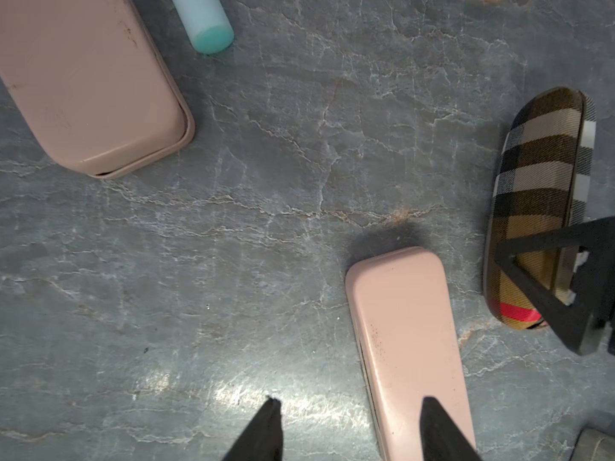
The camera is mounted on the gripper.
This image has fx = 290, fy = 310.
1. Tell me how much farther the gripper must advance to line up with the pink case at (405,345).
3.4 in
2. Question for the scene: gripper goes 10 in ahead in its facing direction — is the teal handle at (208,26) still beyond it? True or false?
false
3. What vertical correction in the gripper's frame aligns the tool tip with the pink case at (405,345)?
2.1 in down
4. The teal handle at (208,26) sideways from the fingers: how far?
3.0 in left
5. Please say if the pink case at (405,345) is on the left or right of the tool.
right
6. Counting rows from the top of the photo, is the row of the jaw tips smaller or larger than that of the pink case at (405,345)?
larger
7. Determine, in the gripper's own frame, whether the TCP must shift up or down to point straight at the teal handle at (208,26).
up
